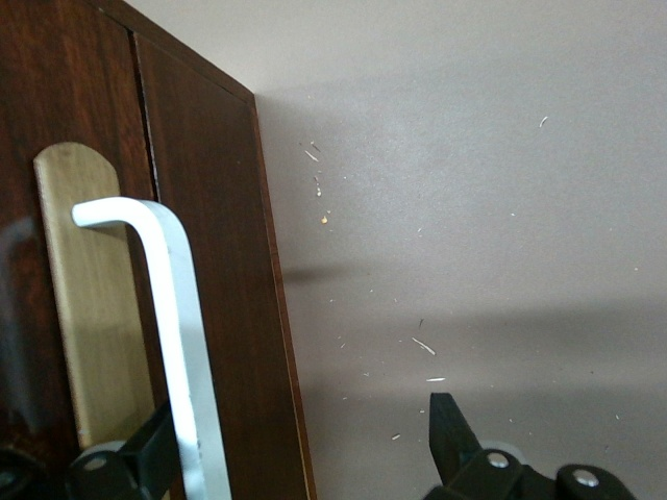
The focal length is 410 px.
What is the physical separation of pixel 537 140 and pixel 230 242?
0.184m

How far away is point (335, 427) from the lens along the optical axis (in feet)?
0.893

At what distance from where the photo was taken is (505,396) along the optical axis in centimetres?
24.2

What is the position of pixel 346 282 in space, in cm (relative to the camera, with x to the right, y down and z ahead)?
(0.6, 1.9, 26.6)

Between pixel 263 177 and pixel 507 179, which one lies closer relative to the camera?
pixel 507 179

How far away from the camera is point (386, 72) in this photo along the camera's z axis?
25.5 centimetres

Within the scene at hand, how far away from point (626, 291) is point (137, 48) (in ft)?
0.900

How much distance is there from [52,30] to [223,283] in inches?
4.78

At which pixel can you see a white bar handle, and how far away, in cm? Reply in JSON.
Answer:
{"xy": [172, 344], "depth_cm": 11.9}

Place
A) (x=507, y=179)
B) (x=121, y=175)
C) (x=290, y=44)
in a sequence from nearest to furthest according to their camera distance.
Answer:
1. (x=121, y=175)
2. (x=507, y=179)
3. (x=290, y=44)

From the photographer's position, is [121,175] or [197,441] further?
[121,175]

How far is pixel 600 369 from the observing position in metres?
0.227

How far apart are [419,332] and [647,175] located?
0.154 m

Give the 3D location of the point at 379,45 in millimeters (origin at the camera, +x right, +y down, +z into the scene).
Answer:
(27, -133, 255)

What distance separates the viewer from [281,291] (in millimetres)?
273

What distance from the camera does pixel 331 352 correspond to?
271 mm

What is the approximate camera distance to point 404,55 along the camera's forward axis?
0.251 m

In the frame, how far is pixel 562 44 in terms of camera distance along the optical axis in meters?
0.227
